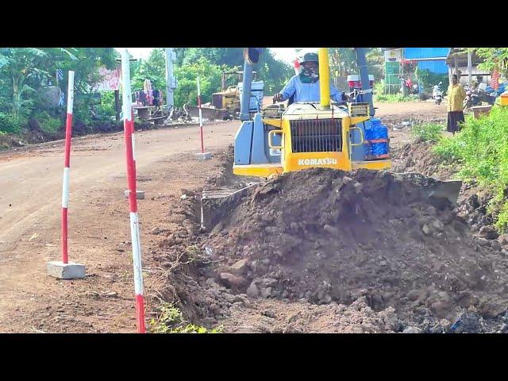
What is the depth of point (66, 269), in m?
7.523
